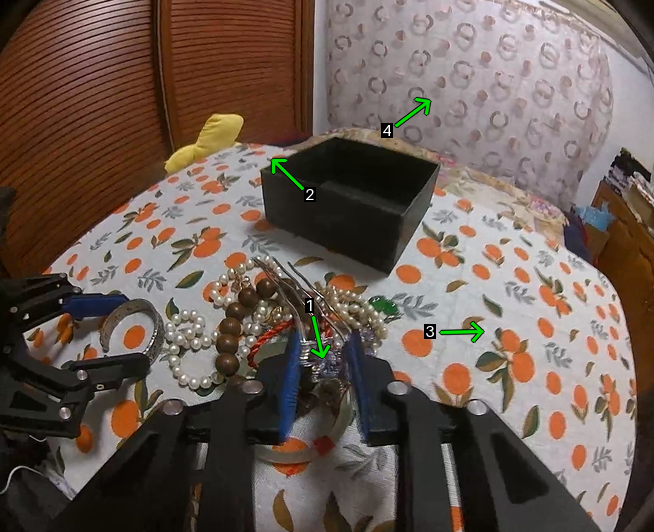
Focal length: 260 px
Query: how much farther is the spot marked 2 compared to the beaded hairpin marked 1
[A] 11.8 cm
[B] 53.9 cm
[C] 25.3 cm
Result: C
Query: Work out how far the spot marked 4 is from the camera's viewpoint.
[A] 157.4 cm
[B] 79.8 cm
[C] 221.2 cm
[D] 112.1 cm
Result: A
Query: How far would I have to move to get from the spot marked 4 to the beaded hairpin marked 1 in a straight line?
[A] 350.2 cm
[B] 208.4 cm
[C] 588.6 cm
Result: B
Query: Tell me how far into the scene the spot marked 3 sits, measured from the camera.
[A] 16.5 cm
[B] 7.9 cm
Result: A
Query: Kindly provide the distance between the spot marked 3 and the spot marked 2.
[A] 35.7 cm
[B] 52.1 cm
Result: A
